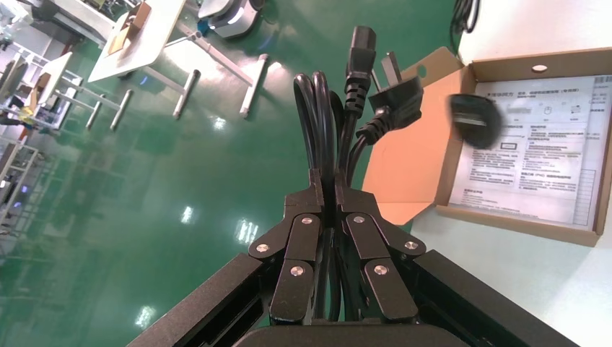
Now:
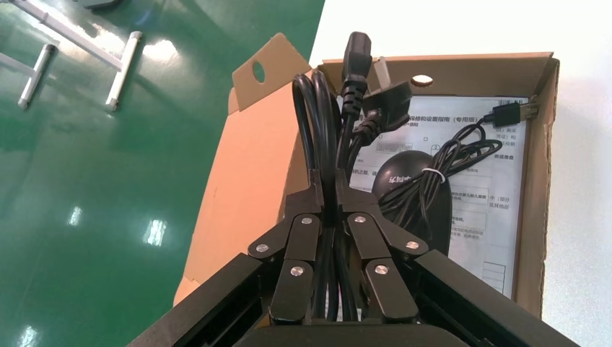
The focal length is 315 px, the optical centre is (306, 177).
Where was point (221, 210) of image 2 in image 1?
[390, 159]
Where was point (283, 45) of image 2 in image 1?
[444, 53]
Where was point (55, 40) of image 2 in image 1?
[199, 65]
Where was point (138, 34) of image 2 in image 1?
[265, 56]
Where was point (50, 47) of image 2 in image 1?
[195, 71]
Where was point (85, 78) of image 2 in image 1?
[222, 93]
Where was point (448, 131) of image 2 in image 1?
[558, 99]
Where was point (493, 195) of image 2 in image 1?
[590, 134]
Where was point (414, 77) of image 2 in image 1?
[533, 67]
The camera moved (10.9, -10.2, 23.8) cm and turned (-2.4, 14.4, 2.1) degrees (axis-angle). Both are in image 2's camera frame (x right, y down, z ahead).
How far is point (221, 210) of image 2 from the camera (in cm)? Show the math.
In image 1: (390, 159)
Lens distortion: small
With the camera's turn undone = (390, 159) rotated by (2.4, -14.4, -2.1) degrees = (308, 145)
Disparity in x = 308 - 221 = 87 px
Pixels from centre = 308 - 306 = 2 px
Depth = (focal length * move right - pixels from centre * move ahead) / disparity = (315 * 10.9 - 2 * 23.8) / 87 = (3433.5 - 47.6) / 87 = 3385.9 / 87 = 38.9 cm
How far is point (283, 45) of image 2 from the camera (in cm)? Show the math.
In image 1: (444, 53)
Lens distortion: small
With the camera's turn undone = (444, 53) rotated by (2.4, -14.4, -2.1) degrees = (354, 44)
Disparity in x = 354 - 283 = 71 px
Pixels from centre = 354 - 306 = 48 px
Depth = (focal length * move right - pixels from centre * move ahead) / disparity = (315 * 10.9 - 48 * 23.8) / 71 = (3433.5 - 1142.4) / 71 = 2291.1 / 71 = 32.3 cm
